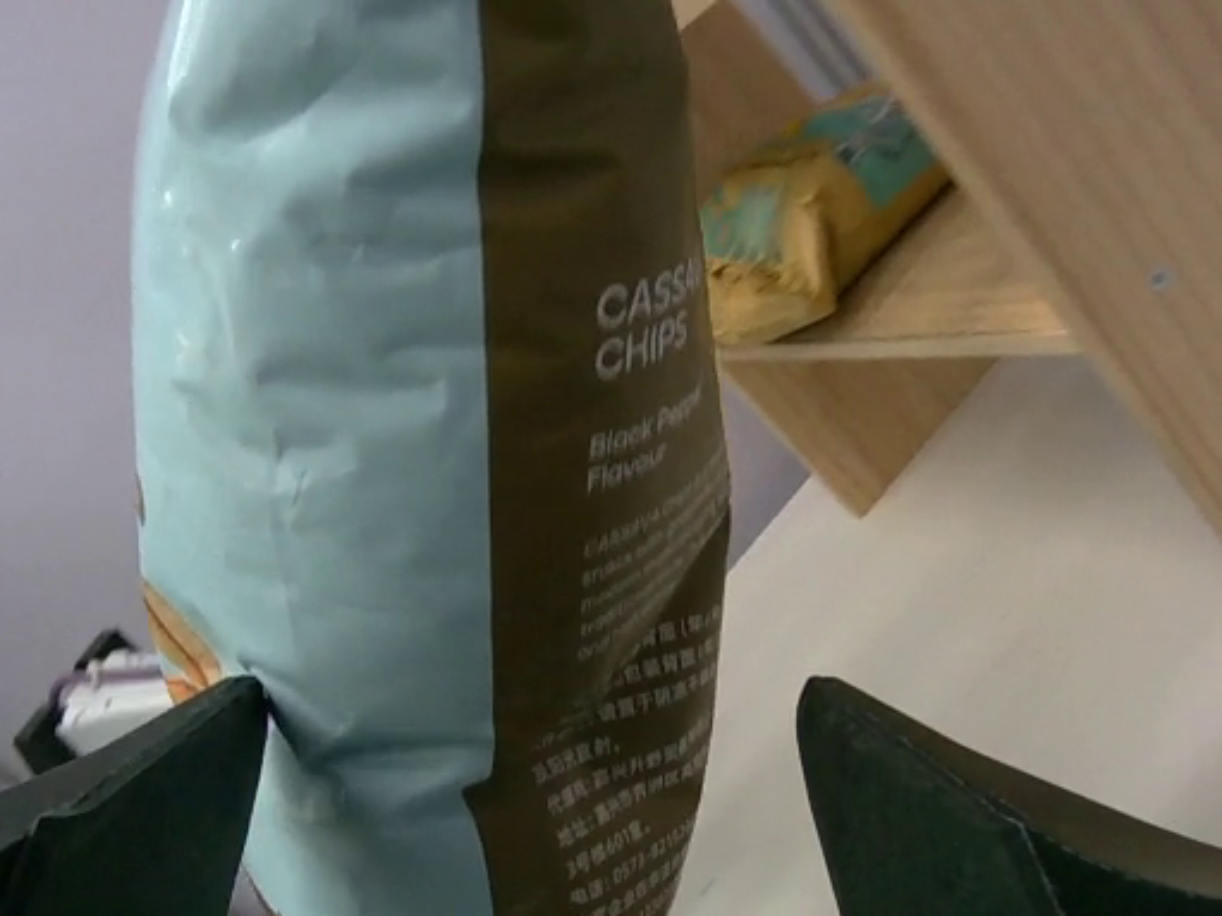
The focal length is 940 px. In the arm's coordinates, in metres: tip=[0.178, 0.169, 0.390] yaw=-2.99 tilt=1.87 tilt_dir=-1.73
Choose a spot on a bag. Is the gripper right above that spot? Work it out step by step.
Bag: at (388, 460)
Where the gripper would land: below the picture
Offset right in the picture: about 0.018 m
Offset up in the picture: about -0.015 m (measured parallel to the ground, though from here the point appears above the landing spot)
Picture right, in the arm's axes = (cos(yaw), sin(yaw)) = (cos(-2.99), sin(-2.99)) = (-0.989, -0.151)
Picture up, in the arm's axes = (-sin(yaw), cos(yaw)) = (0.151, -0.989)
Move = offset right * picture right + offset up * picture up = 0.018 * (-0.989, -0.151) + (-0.015) * (0.151, -0.989) = (-0.020, 0.012) m
Goal = tip + move = (0.178, 0.169) + (-0.020, 0.012) = (0.158, 0.181) m
Distance to move = sqrt((-0.020)^2 + 0.012^2) = 0.023 m
Lined up (within 0.02 m)? 0.023 >= 0.02, so no
